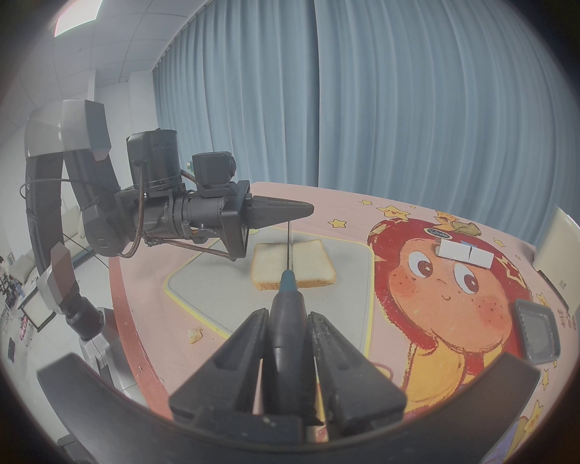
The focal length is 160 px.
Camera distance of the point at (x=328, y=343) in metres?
I'd say 0.060 meters.
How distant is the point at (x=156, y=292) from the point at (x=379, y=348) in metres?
I get 0.271 meters.
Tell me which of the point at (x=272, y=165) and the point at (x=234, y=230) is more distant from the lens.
The point at (x=272, y=165) is deeper.
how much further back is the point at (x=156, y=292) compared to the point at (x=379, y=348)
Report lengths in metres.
My estimate is 0.060 meters.
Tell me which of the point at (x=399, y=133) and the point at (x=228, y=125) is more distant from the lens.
Farther: the point at (x=228, y=125)
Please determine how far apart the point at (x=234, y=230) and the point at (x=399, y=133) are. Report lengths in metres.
roughly 0.948 meters
